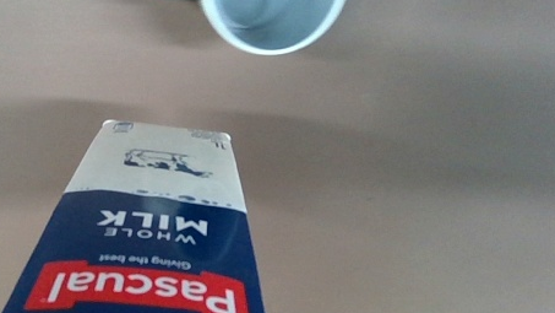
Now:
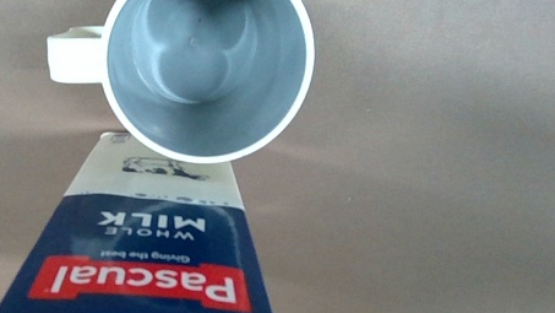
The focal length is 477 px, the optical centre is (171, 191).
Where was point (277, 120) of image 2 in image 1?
[323, 21]
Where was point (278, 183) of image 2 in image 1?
[308, 91]
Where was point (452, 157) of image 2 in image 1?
[441, 67]
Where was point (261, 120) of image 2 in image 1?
[309, 25]
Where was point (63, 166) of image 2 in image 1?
[143, 81]
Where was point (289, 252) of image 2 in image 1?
[316, 147]
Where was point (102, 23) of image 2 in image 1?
out of view
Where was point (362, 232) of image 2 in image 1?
[372, 130]
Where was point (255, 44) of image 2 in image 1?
out of view
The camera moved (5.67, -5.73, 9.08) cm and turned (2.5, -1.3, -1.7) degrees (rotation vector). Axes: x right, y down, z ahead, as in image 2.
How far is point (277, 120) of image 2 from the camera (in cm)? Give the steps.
Same point in image 1: (323, 21)
Lens distortion: small
With the camera's turn undone = (323, 21) rotated by (-2.5, 1.3, 1.7) degrees = (337, 48)
Parallax in y = 48 − 120 = -72 px
Pixels from centre = 48 − 191 = -143 px
Depth = (focal length × move down − pixels from centre × move ahead) ÷ parallax = (477 × (-5.73) − (-143) × 9.08) ÷ (-72) = (-2733.21 − (-1298.44)) ÷ (-72) = -1434.77 ÷ (-72) = 19.9 cm
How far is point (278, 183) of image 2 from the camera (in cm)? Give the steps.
Same point in image 1: (308, 91)
Lens distortion: small
With the camera's turn undone = (308, 91) rotated by (-2.5, 1.3, 1.7) degrees = (321, 116)
Parallax in y = 116 − 183 = -67 px
Pixels from centre = 116 − 191 = -75 px
Depth = (focal length × move down − pixels from centre × move ahead) ÷ parallax = (477 × (-5.73) − (-75) × 9.08) ÷ (-67) = (-2733.21 − (-681)) ÷ (-67) = -2052.21 ÷ (-67) = 30.6 cm
